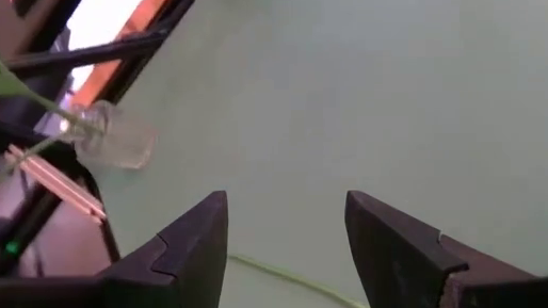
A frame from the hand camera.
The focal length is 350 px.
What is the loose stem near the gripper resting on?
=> The pale table surface.
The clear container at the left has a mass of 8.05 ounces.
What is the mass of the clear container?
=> The clear container has a mass of 8.05 ounces.
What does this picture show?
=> It shows a dark two-fingered gripper above a pale surface with a thin green stem lying on it and a small clear container with greenery off to the left.
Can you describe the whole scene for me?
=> Two dark gripper fingers reach in from the bottom of the view over a plain, pale grey-green surface. A thin green stem lies on the surface between them, and a small clear container with green stems by its opening is at the left. Beyond the edge of the surface are dark bars, an orange strip and a bright patch.
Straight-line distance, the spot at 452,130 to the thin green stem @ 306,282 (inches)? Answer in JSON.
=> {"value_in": 6.4}
